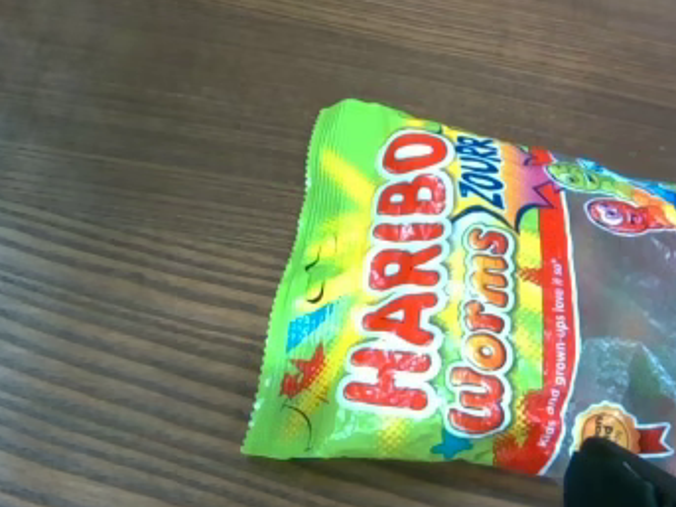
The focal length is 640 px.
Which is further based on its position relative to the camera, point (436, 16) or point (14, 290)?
point (436, 16)

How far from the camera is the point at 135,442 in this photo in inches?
7.37

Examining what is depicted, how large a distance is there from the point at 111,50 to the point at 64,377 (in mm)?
139

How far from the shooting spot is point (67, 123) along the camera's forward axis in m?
0.23

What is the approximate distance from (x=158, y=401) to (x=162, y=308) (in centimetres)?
3.1

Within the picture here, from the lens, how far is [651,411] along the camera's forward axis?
0.19 meters

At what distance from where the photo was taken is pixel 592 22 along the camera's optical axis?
32.2cm

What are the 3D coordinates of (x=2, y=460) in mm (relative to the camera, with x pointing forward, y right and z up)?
(176, -98, -61)

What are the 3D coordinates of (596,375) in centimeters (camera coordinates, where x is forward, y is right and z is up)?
(19.0, 7.0, -3.4)

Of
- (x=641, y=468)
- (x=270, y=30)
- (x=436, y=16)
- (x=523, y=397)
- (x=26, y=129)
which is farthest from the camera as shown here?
(x=436, y=16)

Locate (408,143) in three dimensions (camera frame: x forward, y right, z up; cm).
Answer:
(23.4, 2.4, 3.9)

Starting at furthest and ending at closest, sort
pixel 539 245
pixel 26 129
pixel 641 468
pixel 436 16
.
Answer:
pixel 436 16 → pixel 26 129 → pixel 539 245 → pixel 641 468

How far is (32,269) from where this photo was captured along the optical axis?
20.4cm

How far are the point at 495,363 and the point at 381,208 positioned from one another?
0.212 ft

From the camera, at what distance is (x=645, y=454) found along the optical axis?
18.8cm

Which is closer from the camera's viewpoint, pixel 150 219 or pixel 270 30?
pixel 150 219

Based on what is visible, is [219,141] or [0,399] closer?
[0,399]

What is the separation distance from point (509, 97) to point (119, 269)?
181 millimetres

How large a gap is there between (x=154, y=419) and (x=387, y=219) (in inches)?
3.88

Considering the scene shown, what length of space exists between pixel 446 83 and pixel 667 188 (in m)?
0.10

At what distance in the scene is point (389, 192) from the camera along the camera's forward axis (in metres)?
0.22

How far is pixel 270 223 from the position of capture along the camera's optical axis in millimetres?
232

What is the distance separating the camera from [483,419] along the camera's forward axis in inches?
7.05
